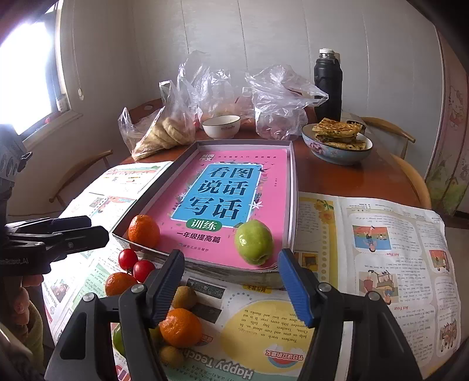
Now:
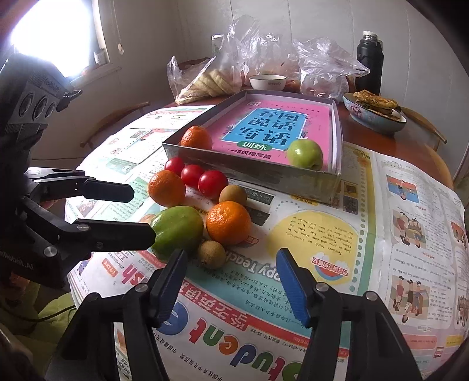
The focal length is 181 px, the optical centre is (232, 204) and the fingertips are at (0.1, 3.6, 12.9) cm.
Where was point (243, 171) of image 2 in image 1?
[191, 267]
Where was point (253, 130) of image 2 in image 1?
[202, 201]
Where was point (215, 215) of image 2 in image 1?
[166, 326]
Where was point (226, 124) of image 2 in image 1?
[176, 194]
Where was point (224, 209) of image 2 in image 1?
[175, 320]
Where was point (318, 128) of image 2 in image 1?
[274, 184]
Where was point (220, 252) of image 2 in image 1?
[177, 356]
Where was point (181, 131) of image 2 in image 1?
[129, 214]
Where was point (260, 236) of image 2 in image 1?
[214, 334]
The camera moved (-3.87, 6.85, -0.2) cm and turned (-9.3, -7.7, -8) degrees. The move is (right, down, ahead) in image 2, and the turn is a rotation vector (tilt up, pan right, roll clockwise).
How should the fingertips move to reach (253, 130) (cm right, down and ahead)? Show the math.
Match in image 1: (202, 201)
Lens distortion: too large to triangulate
Depth by eye ≈ 28.1 cm
Right of the camera ≈ 3.4 cm
Down from the camera ≈ -12.3 cm
From the fingertips = (right, down, depth) - fingertips = (3.4, -12.3, 28.1) - (0.1, 3.6, 12.9) = (3.3, -15.9, 15.2) cm
Would the fingertips close on that exact spot? no
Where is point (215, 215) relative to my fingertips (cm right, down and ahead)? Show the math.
Match in image 1: (166, 326)
Lens distortion: too large to triangulate
Depth by eye ≈ 14.8 cm
Right of the camera = (x - centre x) × depth / focal length = (215 - 232) × 14.8 / 181 = -1.4 cm
Down from the camera = (y - centre y) × depth / focal length = (215 - 204) × 14.8 / 181 = 0.9 cm
From the fingertips = (right, down, depth) - fingertips = (-1.4, 0.9, 14.8) - (0.1, 3.6, 12.9) = (-1.5, -2.7, 1.9) cm
Would the fingertips close on that exact spot? no
